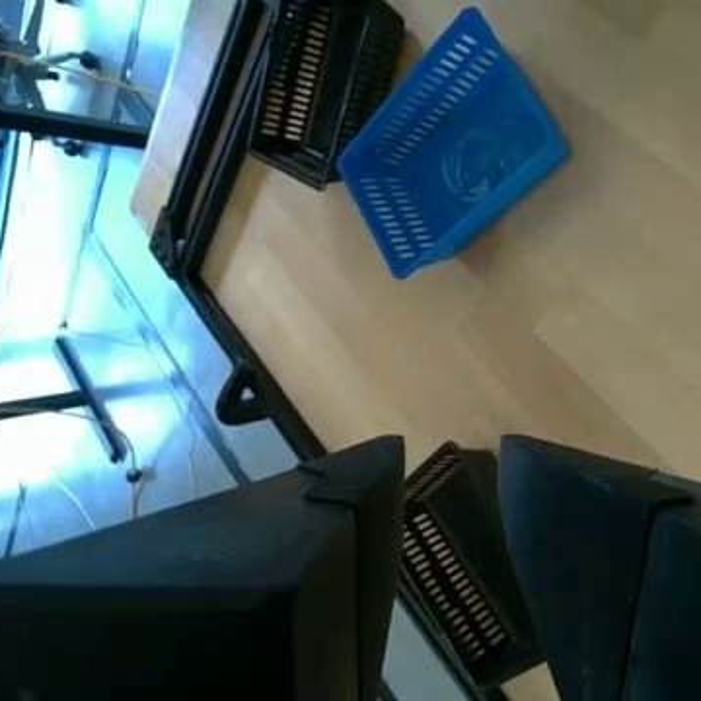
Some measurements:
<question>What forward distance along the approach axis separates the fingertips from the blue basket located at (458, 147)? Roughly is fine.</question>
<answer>16 inches</answer>
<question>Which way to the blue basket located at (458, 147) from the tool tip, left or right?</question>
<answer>right</answer>
